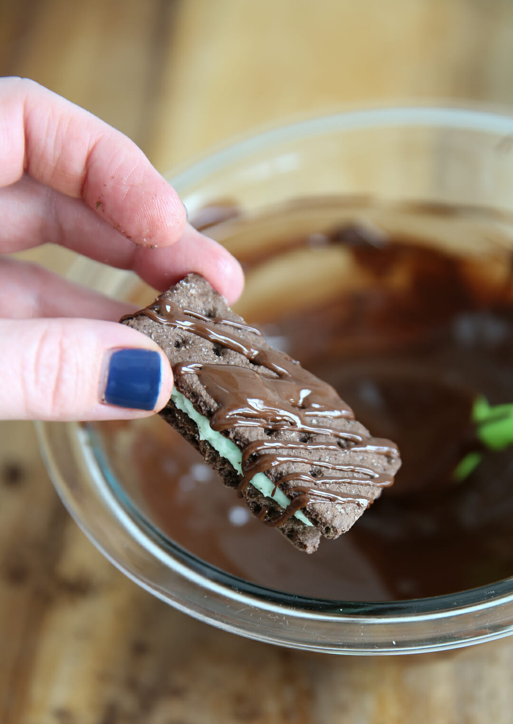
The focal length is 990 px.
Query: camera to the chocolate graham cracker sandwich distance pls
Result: About 7.2 inches
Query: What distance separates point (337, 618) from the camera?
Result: About 7.1 inches
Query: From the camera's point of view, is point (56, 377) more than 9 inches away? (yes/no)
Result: No
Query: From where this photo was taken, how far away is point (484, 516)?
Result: About 9.3 inches
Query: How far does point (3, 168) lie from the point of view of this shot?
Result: About 7.9 inches
